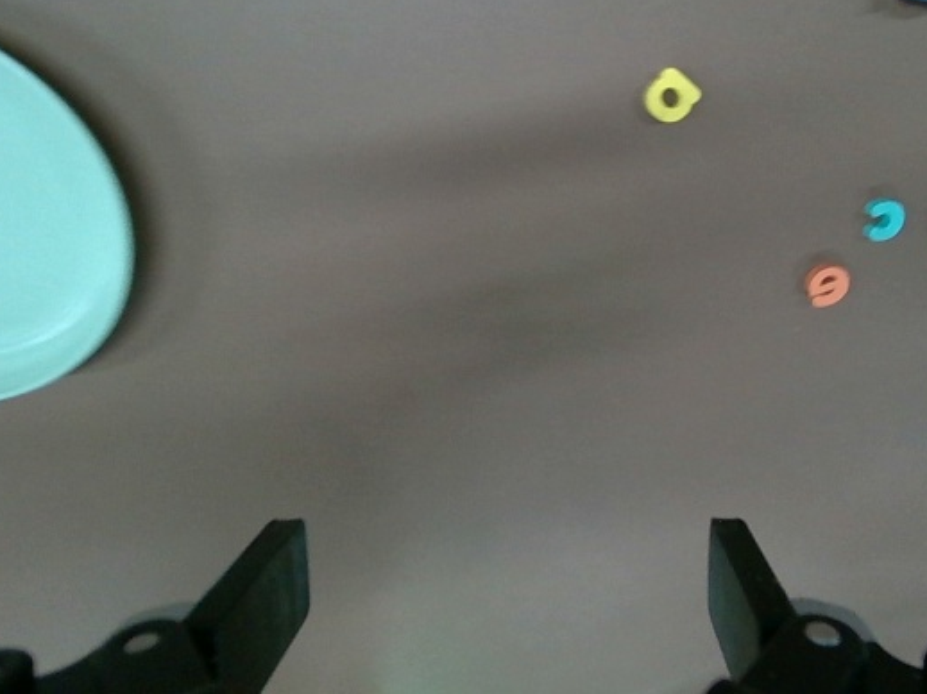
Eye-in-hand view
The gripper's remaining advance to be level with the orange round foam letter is 267 millimeters.
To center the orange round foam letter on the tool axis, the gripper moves 181 millimeters right and 33 millimeters up.
